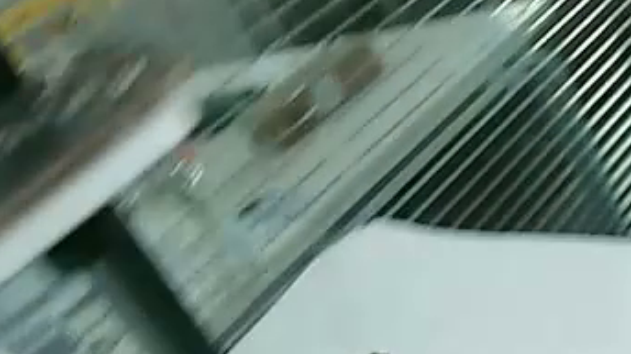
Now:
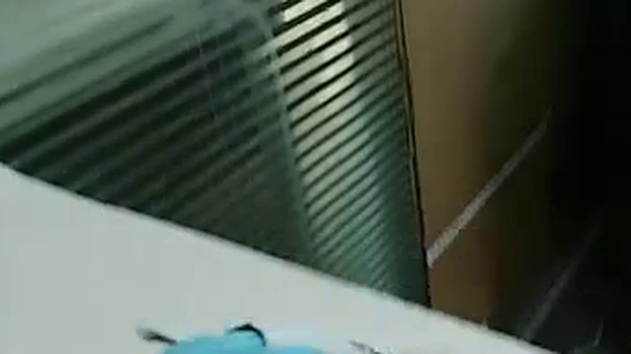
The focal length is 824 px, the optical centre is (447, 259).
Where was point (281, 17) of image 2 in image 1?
[572, 57]
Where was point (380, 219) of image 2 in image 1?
out of view
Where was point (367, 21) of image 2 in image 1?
out of view
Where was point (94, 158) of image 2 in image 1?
[451, 214]
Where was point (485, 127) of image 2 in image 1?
out of view
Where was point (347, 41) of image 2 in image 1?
out of view
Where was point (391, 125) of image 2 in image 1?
out of view
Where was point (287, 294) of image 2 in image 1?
out of view
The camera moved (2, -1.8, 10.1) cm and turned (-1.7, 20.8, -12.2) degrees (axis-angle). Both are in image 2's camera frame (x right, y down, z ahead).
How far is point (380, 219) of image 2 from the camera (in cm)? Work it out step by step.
Same point in image 1: out of view, so can't triangulate
Depth ~ 126.4 cm
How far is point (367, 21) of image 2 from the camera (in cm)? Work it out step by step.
Same point in image 1: out of view, so can't triangulate
Depth ~ 111.1 cm
